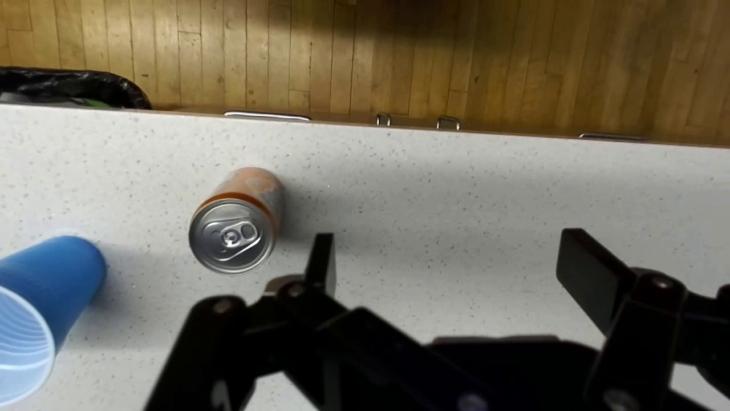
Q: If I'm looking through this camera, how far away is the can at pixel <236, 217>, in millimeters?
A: ~271 mm
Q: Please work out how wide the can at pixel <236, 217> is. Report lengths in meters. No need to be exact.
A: ~0.05 m
